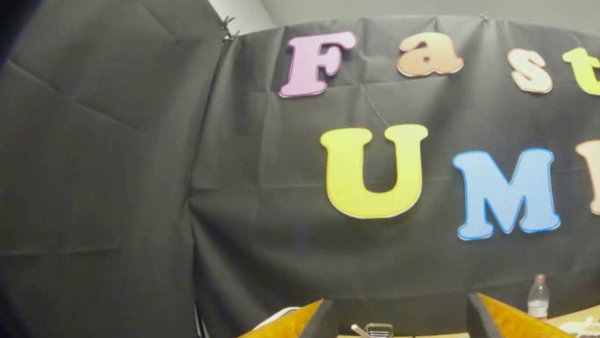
Operator: distance pixel <504, 153> and the bottle @ <538, 296>
Reply in plain English.
Robot: The distance is about 54.3 cm.
Operator: What depth does the camera see the bottle @ <538, 296> at? Reply in plain English.
Robot: It's 48.3 cm away.
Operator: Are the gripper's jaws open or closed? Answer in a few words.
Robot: They are open.
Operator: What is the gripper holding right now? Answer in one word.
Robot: Nothing
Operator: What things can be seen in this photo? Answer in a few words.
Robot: Colorful letters, black cloth, bottle, gripper jaws
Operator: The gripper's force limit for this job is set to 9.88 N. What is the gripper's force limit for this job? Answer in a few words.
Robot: 9.88 N
Operator: please estimate depth for pixel <504, 153>
Reply in plain English.
Robot: Pixel <504, 153> sits about 74.2 cm away.
